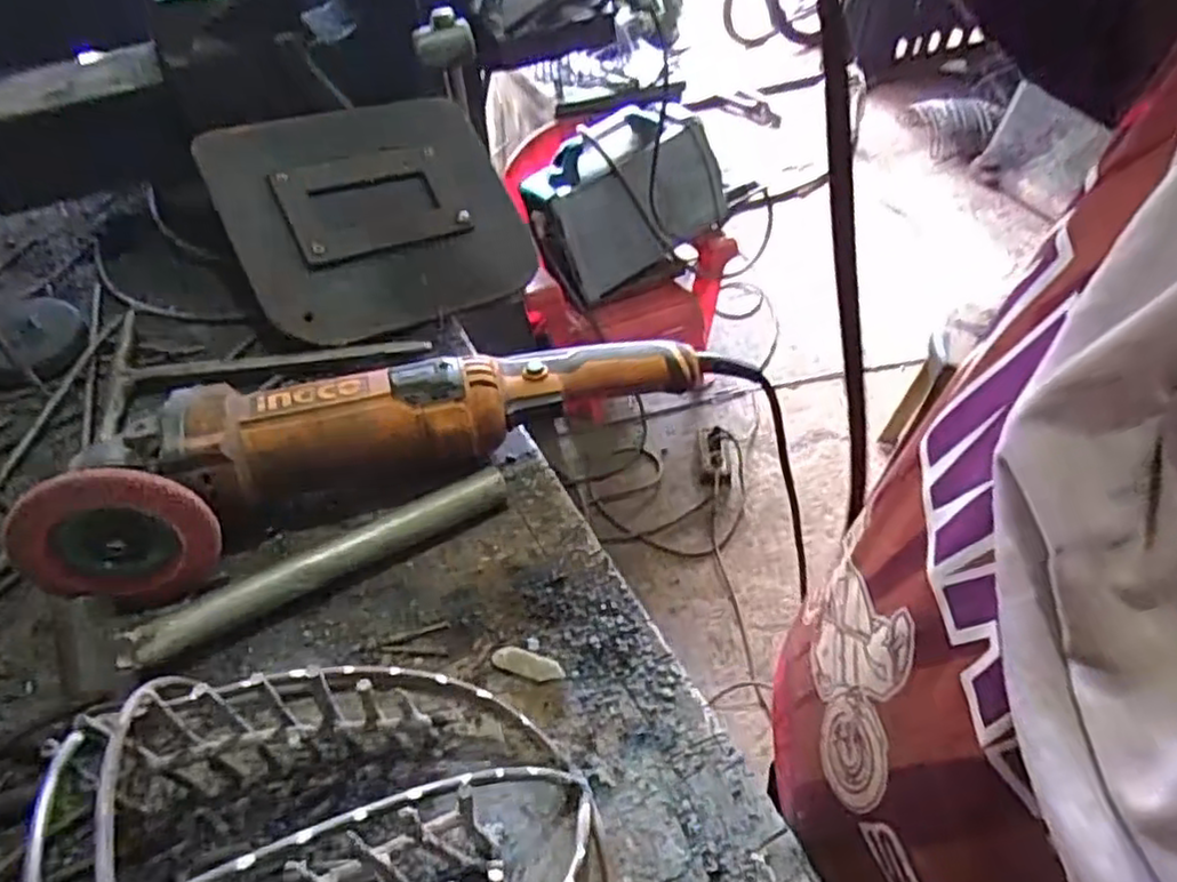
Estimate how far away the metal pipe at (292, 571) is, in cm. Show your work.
Edges: (116, 660), (505, 482)
True size ≈ 24.1 cm
Size in pixels = √((505 - 116)² + (660 - 482)²) = 428 px
Focal length ≈ 800 px
Depth = focal length × true size / size in pixels = 800 × 24.1 / 428 = 45.0 cm
